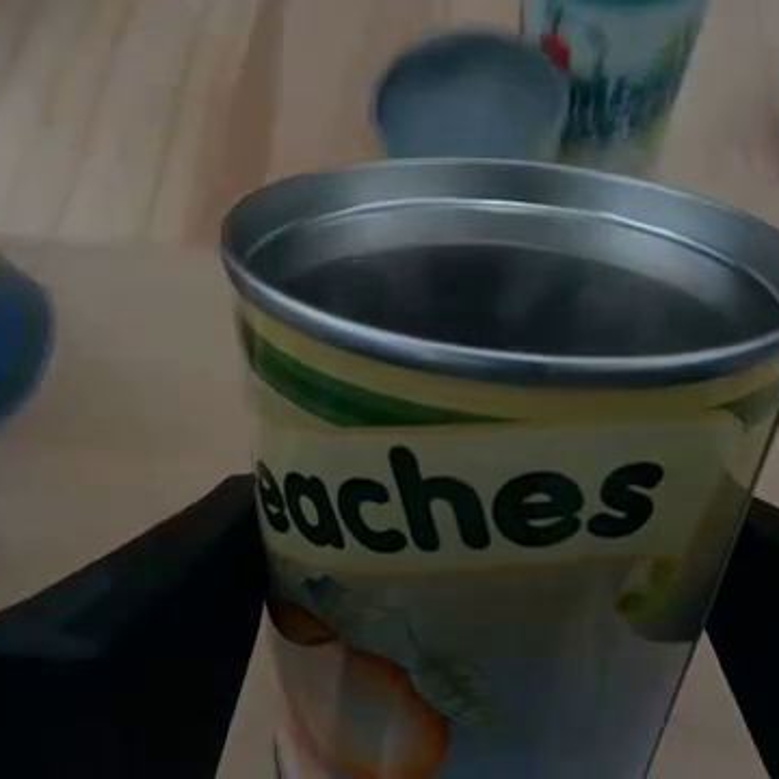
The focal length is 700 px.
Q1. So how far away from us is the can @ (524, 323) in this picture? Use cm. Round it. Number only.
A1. 11

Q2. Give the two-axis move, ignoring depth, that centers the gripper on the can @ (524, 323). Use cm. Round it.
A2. right: 1, then up: 3

